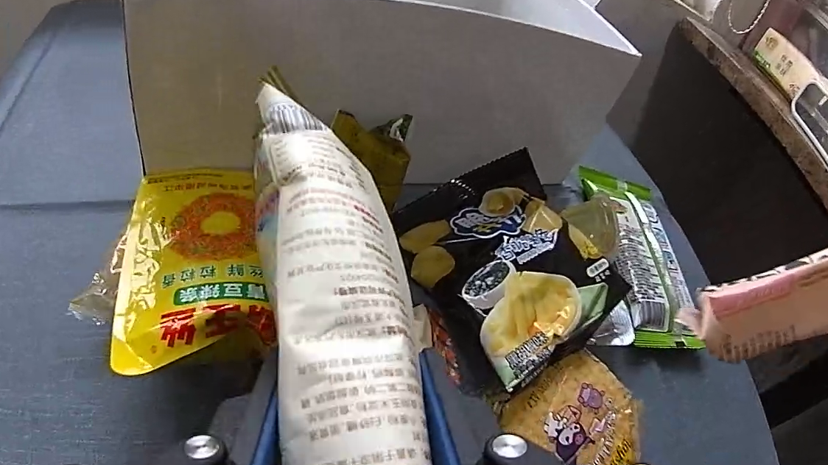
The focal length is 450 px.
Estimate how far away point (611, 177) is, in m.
0.322
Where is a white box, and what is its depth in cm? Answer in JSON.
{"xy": [365, 66], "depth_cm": 20.1}
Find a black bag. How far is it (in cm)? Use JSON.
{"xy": [512, 279], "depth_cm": 20.0}
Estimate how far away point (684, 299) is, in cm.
25.0
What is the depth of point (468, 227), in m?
0.226
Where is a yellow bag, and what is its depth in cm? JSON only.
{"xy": [188, 272], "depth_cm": 17.1}
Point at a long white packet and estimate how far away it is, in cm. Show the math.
Location: (342, 324)
Endpoints: (276, 387), (420, 378)
Apparent size = √((420 - 276)² + (387 - 378)²) = 144 px
True size ≈ 3.1 cm
Depth = focal length · true size / apparent size = 450 · 3.1 / 144 = 9.7 cm
